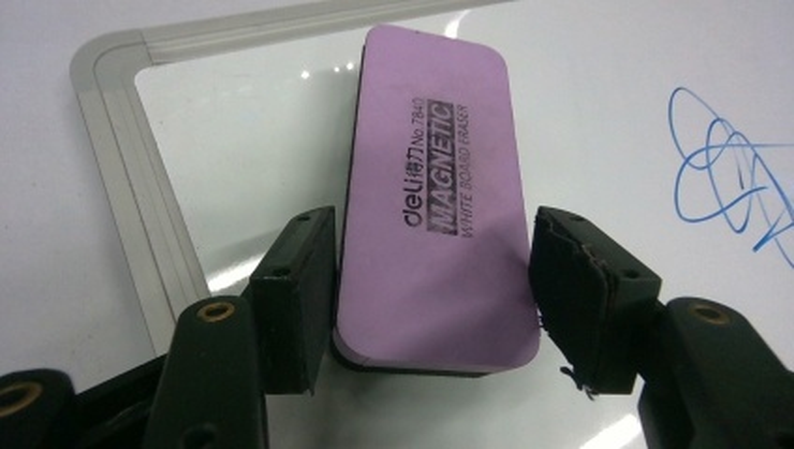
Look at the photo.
100 mm of clearance, enough for the purple magnetic eraser?
A: Yes
B: No
Answer: A
I'd like to know the distance between the purple magnetic eraser at (437, 315) and the scribble at (725, 169).
A: 62 mm
B: 178 mm
C: 105 mm
Answer: B
